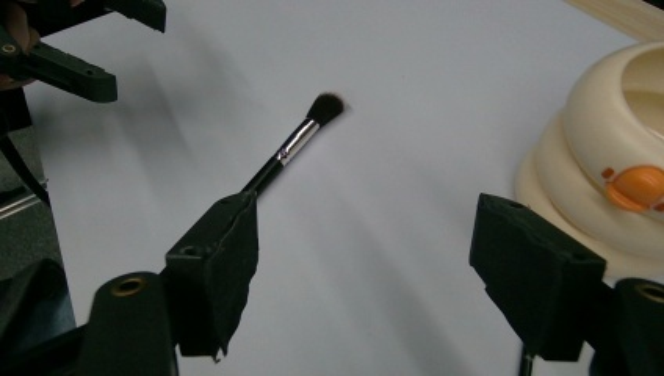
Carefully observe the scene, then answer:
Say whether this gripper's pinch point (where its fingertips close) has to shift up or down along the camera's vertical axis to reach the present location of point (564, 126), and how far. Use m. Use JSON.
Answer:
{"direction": "up", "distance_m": 0.040}

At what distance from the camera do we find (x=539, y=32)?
12.26 inches

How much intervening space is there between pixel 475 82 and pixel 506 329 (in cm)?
19.8

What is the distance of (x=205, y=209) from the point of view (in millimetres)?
253

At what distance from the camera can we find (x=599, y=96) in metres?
0.15

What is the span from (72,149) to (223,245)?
1.012 feet

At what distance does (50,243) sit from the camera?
3.026 ft

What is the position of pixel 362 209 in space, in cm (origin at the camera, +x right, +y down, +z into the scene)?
(2.2, 1.4, 24.0)

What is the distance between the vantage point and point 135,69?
342 millimetres

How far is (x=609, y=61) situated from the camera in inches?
6.46

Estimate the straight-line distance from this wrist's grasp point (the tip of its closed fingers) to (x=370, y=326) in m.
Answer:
0.12

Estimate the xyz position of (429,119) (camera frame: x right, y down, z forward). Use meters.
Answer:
(0.080, -0.056, 0.273)

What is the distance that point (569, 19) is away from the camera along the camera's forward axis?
316mm

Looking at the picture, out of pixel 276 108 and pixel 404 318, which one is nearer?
pixel 404 318

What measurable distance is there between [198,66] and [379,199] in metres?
0.23

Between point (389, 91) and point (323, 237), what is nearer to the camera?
point (323, 237)

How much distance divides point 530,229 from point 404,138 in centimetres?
19.4

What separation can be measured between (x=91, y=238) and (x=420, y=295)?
237 millimetres

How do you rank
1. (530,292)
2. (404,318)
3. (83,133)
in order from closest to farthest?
(530,292) < (404,318) < (83,133)

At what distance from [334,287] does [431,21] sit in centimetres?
27.8

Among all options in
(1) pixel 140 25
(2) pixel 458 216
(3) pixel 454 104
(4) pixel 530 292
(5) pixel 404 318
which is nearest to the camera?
(4) pixel 530 292

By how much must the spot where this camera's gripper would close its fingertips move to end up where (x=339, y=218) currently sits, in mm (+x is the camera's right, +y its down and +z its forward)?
(-3, 12, 125)

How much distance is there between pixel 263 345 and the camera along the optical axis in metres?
0.20

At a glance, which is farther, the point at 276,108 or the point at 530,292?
the point at 276,108

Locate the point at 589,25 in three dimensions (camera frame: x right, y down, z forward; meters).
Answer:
(0.237, -0.149, 0.308)

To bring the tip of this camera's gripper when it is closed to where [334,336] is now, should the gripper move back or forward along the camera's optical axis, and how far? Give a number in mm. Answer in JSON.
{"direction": "forward", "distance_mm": 88}

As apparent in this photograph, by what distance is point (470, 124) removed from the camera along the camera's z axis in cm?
26.6
